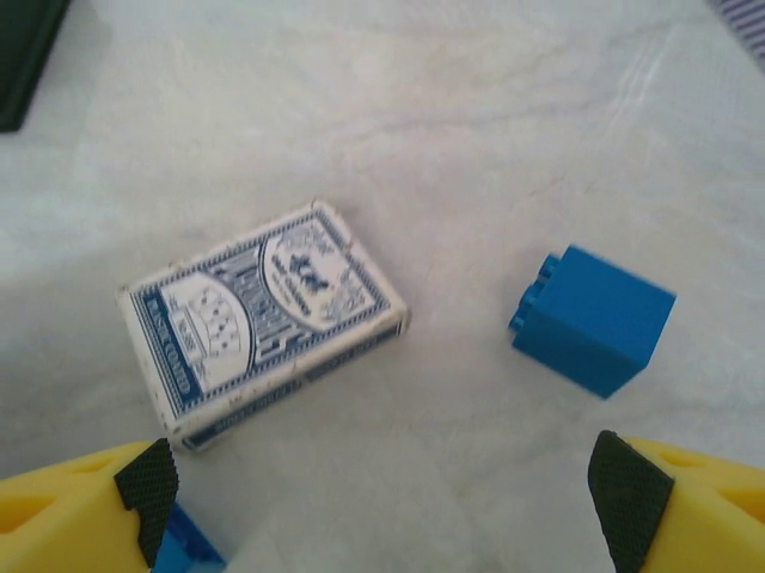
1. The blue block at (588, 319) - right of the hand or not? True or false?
true
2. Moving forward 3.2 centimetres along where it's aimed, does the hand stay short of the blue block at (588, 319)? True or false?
true
